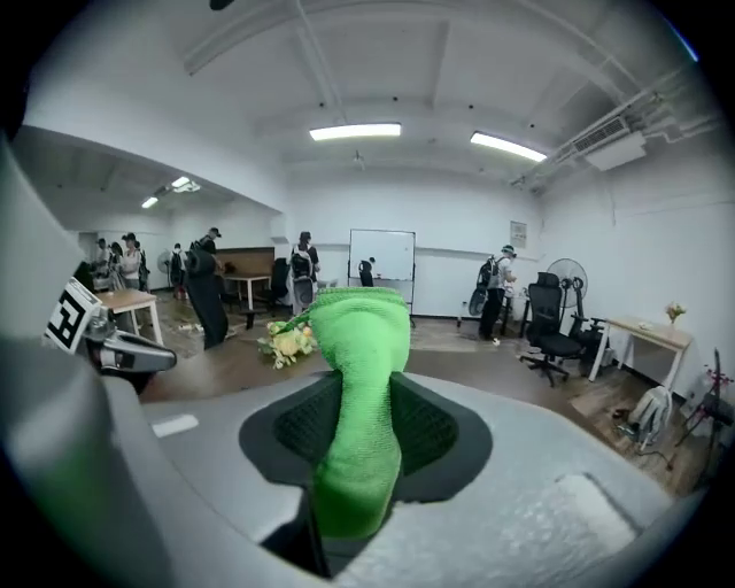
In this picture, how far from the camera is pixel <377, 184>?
Approximately 3.20 meters.

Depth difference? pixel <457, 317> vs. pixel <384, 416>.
Approximately 3.27 meters.

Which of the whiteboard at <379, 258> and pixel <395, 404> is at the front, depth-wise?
Pixel <395, 404>.

